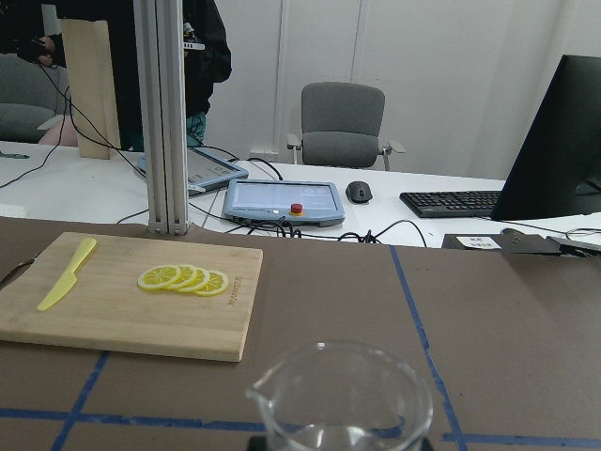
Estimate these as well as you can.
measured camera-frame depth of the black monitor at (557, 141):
78 centimetres.
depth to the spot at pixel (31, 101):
224 centimetres.
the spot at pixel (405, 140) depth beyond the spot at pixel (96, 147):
135 centimetres.
